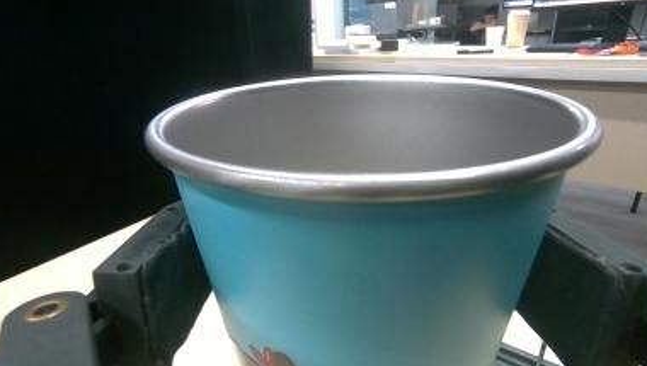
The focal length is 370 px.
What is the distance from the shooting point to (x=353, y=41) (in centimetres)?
181.4

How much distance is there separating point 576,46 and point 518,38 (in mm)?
328

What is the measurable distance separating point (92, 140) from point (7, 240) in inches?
10.41

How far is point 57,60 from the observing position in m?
0.761

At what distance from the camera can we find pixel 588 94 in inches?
47.96

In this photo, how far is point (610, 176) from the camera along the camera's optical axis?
1.277 metres

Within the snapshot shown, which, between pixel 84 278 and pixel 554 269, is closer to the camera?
pixel 554 269

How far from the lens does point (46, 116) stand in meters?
0.760

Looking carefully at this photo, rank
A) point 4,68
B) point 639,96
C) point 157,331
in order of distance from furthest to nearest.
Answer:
point 639,96 → point 4,68 → point 157,331

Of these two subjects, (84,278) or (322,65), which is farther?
(322,65)

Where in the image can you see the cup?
(372, 268)

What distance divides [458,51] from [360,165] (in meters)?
1.657

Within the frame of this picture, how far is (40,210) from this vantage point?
30.57 inches

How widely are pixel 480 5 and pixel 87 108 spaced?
155.15 inches

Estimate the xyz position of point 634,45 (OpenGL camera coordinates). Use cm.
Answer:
(103.3, 45.9, -124.4)

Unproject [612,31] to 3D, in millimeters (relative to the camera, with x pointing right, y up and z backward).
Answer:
(1136, 597, -1471)

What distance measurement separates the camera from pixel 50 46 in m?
0.748

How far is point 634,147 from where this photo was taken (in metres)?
1.196
